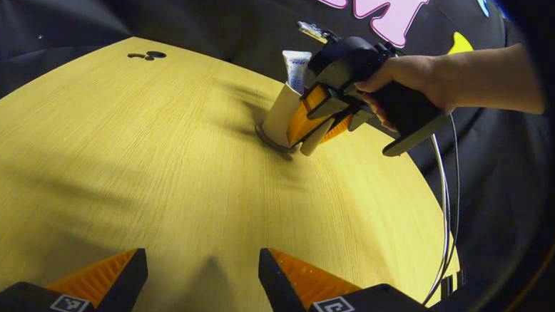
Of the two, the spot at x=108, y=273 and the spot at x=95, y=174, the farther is the spot at x=95, y=174.
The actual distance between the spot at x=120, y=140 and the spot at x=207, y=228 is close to 15.8 cm.
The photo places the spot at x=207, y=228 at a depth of 20.4 cm.
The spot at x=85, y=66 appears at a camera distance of 29.1 cm.
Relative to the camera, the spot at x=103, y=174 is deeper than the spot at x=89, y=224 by 4.2 cm.
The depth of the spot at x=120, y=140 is 22.2 cm.
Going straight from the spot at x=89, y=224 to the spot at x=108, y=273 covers 8.8 cm.
